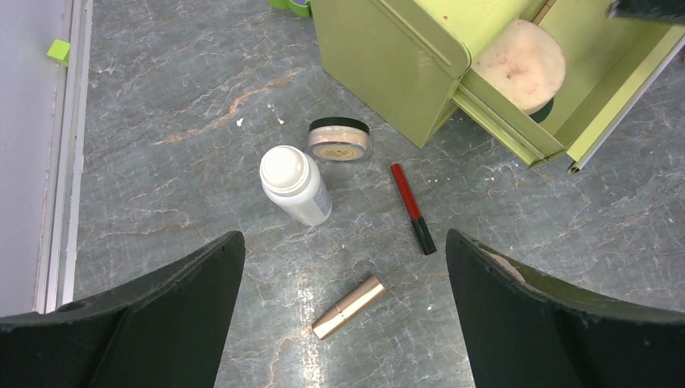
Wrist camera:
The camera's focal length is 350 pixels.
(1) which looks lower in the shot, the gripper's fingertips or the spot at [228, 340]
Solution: the spot at [228, 340]
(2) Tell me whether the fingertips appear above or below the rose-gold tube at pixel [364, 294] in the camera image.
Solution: above
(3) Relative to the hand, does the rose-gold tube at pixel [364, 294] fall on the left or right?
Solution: right
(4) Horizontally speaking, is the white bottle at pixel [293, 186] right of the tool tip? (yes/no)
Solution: no
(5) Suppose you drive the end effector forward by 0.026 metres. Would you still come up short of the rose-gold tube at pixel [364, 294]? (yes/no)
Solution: yes
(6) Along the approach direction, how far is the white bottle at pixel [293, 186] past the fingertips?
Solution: 7.4 centimetres
